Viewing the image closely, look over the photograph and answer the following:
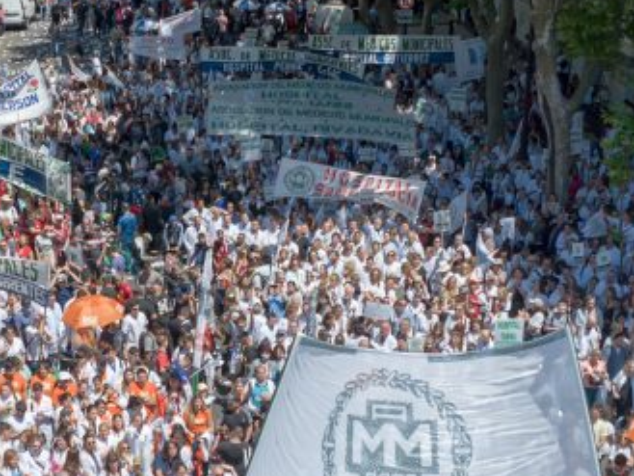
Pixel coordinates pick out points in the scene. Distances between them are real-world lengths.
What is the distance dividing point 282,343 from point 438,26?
92.2ft

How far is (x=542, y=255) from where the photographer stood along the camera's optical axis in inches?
854

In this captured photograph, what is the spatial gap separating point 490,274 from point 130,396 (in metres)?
5.89

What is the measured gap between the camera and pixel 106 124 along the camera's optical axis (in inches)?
1143

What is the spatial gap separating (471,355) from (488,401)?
283 millimetres

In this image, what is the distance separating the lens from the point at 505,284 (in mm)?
19352

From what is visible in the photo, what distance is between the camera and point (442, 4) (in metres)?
40.3

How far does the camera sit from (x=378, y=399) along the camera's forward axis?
25.7 feet

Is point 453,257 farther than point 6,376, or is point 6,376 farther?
point 453,257

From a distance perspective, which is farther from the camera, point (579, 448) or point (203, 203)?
point (203, 203)

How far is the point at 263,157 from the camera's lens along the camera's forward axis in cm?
2600

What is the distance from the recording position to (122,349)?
1778cm

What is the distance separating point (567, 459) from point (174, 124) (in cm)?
2162

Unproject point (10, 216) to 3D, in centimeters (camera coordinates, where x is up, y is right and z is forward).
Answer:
(35, -493, 2221)

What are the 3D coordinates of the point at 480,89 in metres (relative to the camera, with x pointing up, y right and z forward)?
(3.51, 3.85, 33.93)

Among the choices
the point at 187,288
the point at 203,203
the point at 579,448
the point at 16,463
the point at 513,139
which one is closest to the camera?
the point at 579,448

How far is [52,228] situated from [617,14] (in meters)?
9.92

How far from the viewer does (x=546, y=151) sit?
90.8ft

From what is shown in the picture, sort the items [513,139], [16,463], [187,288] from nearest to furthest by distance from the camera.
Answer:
[16,463] < [187,288] < [513,139]

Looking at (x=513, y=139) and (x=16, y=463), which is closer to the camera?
(x=16, y=463)

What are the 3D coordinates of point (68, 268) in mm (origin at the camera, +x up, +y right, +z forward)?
(-456, -3706, 20611)

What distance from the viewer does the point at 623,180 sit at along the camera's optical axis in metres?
22.4

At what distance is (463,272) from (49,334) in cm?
572
